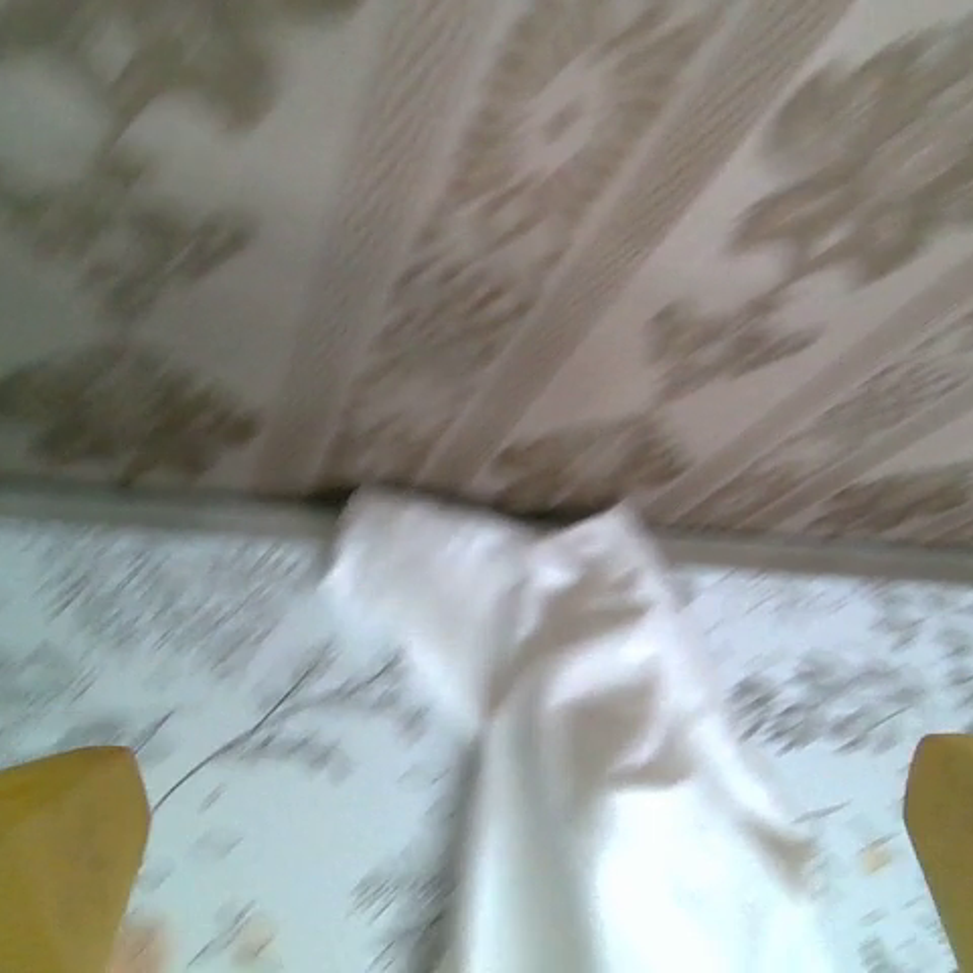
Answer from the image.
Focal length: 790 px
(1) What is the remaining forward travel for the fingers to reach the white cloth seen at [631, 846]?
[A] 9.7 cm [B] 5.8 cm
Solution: [A] 9.7 cm
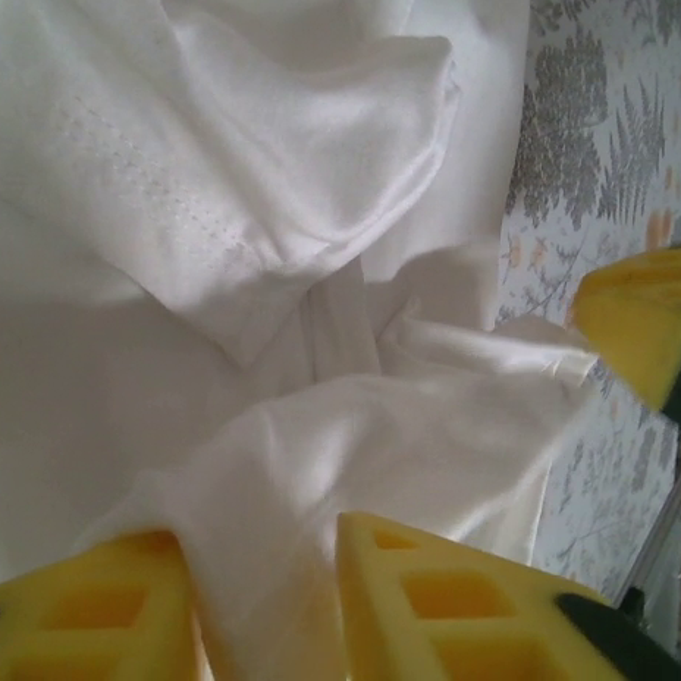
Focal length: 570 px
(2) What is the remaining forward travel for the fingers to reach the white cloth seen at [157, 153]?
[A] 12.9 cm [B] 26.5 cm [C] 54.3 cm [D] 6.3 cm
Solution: [D] 6.3 cm
